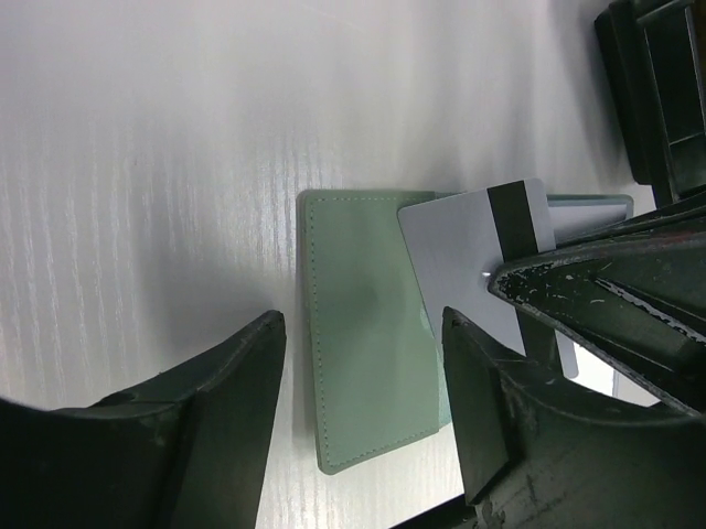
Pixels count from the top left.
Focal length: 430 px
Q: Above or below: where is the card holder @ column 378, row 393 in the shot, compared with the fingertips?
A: Below
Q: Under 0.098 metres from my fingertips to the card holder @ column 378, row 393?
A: Yes
